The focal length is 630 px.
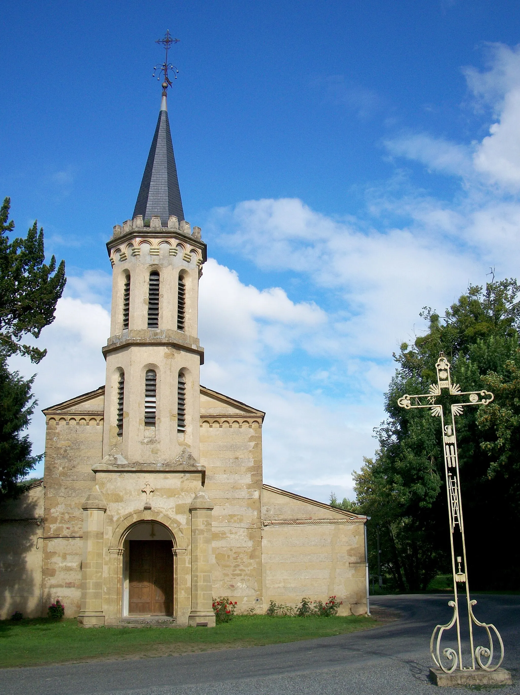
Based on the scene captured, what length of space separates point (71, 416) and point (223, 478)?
662 centimetres

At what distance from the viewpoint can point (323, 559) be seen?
24562mm

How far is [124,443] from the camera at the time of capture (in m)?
22.5

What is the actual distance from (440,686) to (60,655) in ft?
29.9

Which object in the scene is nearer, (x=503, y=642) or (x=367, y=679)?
(x=367, y=679)

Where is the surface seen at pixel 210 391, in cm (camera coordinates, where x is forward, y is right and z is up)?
(2614, -205, -181)

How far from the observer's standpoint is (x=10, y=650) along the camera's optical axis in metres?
15.5

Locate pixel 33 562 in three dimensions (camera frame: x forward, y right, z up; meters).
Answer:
(23.92, -8.59, -8.17)

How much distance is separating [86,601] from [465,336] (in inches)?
1160

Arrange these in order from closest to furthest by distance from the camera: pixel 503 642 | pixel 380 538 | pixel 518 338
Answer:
1. pixel 503 642
2. pixel 518 338
3. pixel 380 538

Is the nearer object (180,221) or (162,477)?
(162,477)

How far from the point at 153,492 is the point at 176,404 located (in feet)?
11.2

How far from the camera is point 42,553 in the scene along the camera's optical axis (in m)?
24.0

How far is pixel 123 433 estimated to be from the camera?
899 inches

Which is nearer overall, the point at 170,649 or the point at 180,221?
the point at 170,649

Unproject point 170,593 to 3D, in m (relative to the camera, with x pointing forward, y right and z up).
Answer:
(22.81, -3.23, -8.90)

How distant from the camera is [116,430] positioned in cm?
2305

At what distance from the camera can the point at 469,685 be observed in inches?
387

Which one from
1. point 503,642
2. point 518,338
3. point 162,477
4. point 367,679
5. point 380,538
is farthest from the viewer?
point 380,538

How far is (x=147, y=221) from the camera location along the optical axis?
2519 centimetres

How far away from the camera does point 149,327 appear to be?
79.5ft

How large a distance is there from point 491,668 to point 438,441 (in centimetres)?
2539

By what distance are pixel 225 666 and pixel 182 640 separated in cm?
467
